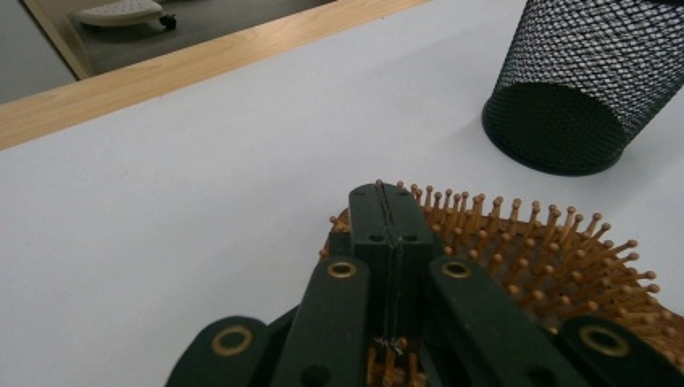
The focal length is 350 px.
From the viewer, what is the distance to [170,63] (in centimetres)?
31.3

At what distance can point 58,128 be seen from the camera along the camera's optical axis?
10.20 inches

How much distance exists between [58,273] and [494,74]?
0.297 m

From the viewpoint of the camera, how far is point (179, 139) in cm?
22.4

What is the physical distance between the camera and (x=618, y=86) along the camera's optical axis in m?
0.155

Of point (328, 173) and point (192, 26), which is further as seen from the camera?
point (192, 26)

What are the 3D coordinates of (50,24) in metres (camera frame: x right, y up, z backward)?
(-0.832, 0.481, -0.991)

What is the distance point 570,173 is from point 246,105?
0.208 m

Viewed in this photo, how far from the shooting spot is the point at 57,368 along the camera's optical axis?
140mm

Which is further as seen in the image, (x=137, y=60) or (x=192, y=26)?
(x=192, y=26)

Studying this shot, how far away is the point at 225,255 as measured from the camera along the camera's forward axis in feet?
0.560

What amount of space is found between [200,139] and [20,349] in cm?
13.4

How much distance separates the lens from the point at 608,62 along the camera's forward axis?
5.85 inches

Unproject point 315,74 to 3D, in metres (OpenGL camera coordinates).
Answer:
(-0.021, 0.090, -0.266)

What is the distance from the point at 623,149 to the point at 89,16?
186.1 cm

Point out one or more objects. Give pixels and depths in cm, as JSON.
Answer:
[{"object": "hairbrush", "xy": [557, 262], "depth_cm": 12.4}]

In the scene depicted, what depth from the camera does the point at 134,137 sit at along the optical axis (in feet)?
0.739

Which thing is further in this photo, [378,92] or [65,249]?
[378,92]
